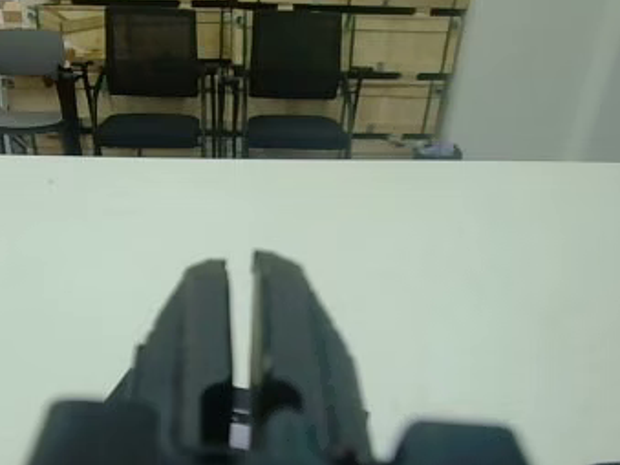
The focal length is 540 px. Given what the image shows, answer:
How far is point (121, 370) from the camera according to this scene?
289 millimetres

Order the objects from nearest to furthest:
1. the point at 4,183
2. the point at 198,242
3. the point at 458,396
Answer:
the point at 458,396 → the point at 198,242 → the point at 4,183

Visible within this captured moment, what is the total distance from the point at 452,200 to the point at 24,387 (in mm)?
447

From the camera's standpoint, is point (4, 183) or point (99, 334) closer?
point (99, 334)

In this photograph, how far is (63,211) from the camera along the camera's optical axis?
493 millimetres

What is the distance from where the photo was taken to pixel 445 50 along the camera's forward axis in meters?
3.15

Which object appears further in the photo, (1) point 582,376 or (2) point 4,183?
(2) point 4,183

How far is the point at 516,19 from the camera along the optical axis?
9.199 ft

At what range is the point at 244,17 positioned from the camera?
300.2 centimetres

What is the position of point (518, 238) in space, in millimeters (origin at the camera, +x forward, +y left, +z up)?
(501, -182, -8)

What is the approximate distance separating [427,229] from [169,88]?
8.385ft

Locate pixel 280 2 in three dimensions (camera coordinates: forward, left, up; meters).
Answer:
(3.094, 0.167, 1.215)

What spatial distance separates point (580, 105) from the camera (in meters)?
2.69

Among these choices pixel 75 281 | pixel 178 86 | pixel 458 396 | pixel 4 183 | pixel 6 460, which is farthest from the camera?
pixel 178 86

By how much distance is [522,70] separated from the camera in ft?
9.33

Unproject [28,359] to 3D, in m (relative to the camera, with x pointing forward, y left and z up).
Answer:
(0.290, 0.162, -0.072)

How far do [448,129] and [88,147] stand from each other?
194.1 centimetres

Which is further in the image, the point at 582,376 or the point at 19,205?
the point at 19,205

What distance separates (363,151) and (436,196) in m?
2.70

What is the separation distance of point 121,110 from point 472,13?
1842 mm

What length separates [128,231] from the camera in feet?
1.51

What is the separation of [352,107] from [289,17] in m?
0.59

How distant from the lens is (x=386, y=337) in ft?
1.11
